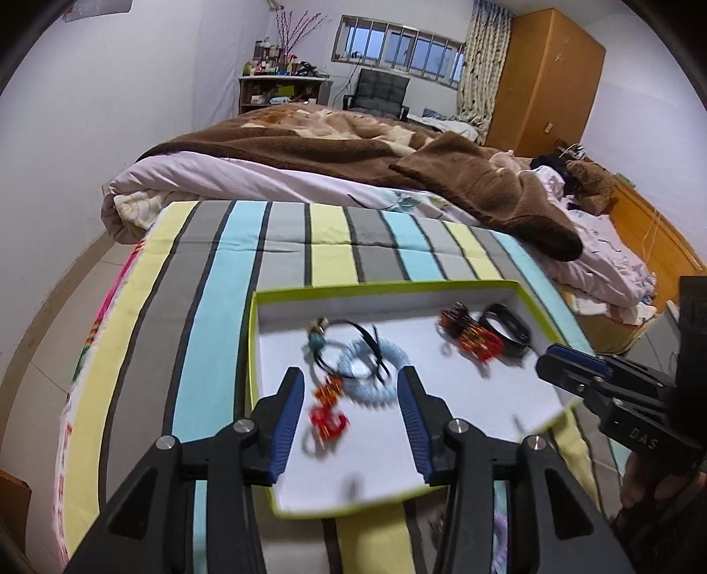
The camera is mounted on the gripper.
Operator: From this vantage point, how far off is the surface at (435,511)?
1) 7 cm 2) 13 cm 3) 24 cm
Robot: 2
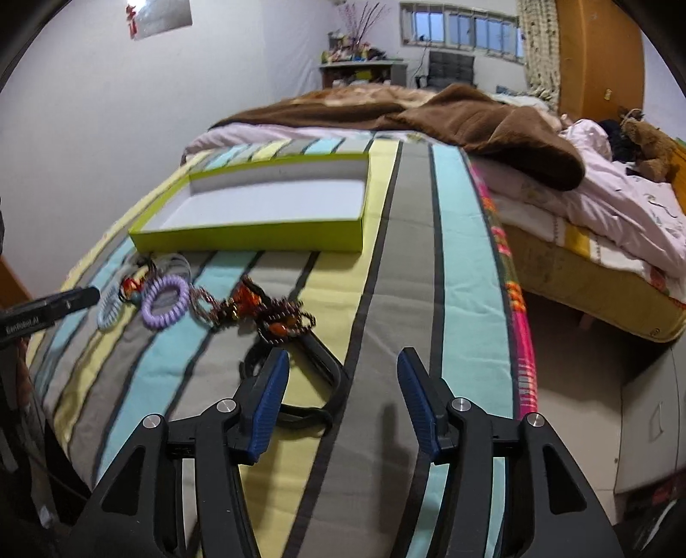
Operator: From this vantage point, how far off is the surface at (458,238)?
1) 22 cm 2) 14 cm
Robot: 1
